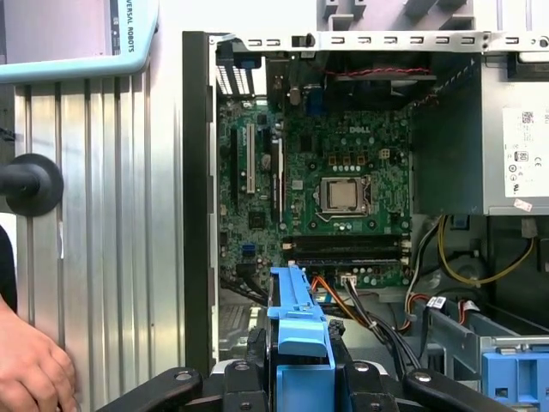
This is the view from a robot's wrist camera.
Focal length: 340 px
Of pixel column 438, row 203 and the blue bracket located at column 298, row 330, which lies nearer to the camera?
blue bracket located at column 298, row 330
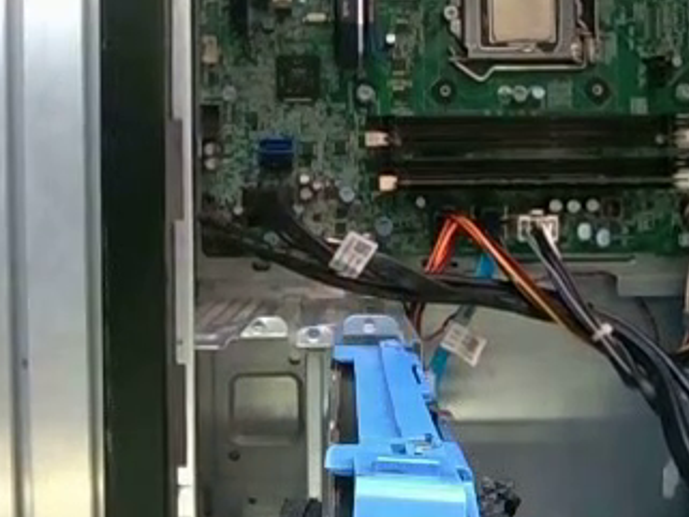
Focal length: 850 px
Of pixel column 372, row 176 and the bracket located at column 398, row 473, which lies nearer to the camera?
bracket located at column 398, row 473
